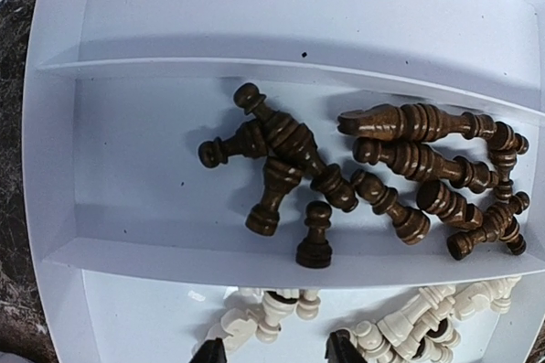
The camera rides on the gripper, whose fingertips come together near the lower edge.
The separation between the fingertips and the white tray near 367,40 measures 13.2 centimetres.
